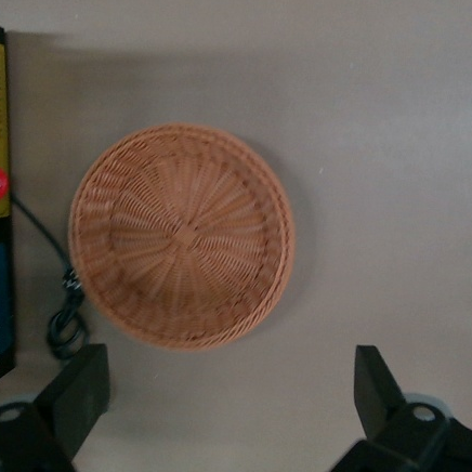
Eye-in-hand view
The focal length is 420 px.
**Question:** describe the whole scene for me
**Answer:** A round, woven, orange-brown basket sits on a plain greyish surface. To its left is a coiled dark cord, next to a partly visible dark object with yellow, red and blue areas at the edge of the frame. Two black gripper jaws show at the bottom corners.

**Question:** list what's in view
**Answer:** A round wicker basket, a coiled dark cord, a partly cut-off dark object with yellow, red and blue areas, a plain greyish surface and two black gripper jaws.

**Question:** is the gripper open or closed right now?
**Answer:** The gripper is open, with its two jaws spread well apart.

**Question:** Would the brown wicker basket near [182, 233] go between two walls 700 mm apart? Answer yes or no.
**Answer:** Yes.

